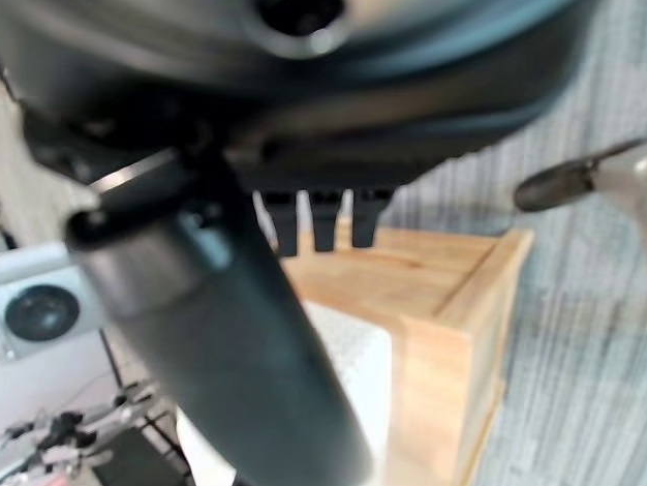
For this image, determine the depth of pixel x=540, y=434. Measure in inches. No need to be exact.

30 in

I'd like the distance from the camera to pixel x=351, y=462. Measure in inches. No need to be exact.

3 in

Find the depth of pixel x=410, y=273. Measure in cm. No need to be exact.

41 cm

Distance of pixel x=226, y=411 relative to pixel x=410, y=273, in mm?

377 mm

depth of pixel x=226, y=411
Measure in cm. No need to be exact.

6 cm

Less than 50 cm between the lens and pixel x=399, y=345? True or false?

true

